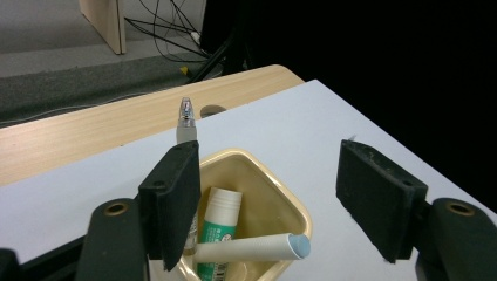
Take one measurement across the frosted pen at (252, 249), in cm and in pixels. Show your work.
Real size ≈ 1.2 cm
Opposite edges: (251, 238), (253, 261)
Apparent size = √((253 − 251)² + (261 − 238)²) = 23 px
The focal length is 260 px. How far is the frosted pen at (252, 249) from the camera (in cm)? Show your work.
Depth = focal length × real size / apparent size = 260 × 1.2 / 23 = 13.6 cm
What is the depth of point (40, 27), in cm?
152.0
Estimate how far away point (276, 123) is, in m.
0.398
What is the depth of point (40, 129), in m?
0.303
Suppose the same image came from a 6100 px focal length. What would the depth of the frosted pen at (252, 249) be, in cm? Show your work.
Depth = focal length × real size / apparent size = 6100 × 1.2 / 23 = 318.3 cm
